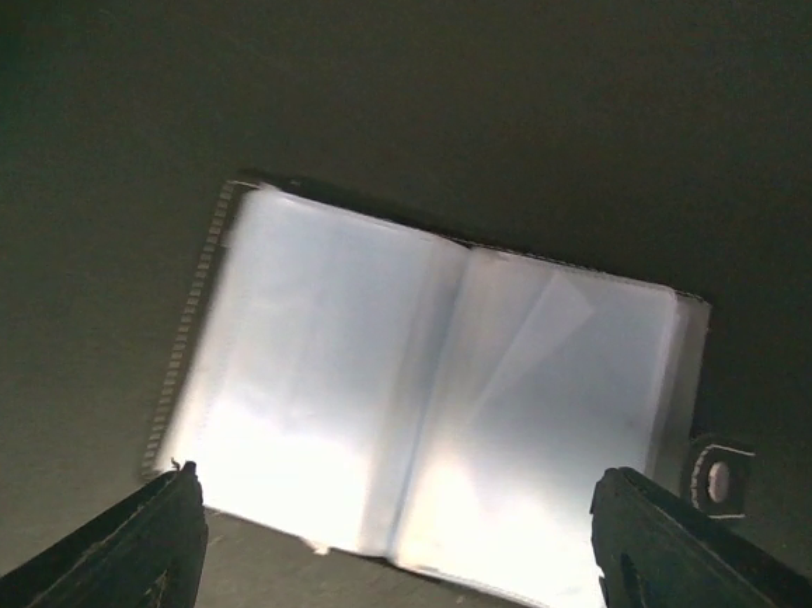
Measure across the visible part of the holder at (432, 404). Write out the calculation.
True size ≈ 9.9 cm
Edge pixels: (413, 570), (509, 251)
Size in pixels = √((509 − 413)² + (570 − 251)²) = 333 px
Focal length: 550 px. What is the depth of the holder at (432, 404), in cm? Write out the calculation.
Distance = focal length × true size ÷ size in pixels = 550 × 9.9 ÷ 333 = 16.4 cm
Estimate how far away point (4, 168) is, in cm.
19.2
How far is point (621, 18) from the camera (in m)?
0.176
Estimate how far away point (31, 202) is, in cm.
19.0
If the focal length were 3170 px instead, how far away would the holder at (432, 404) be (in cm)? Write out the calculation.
Distance = focal length × true size ÷ size in pixels = 3170 × 9.9 ÷ 333 = 94.2 cm
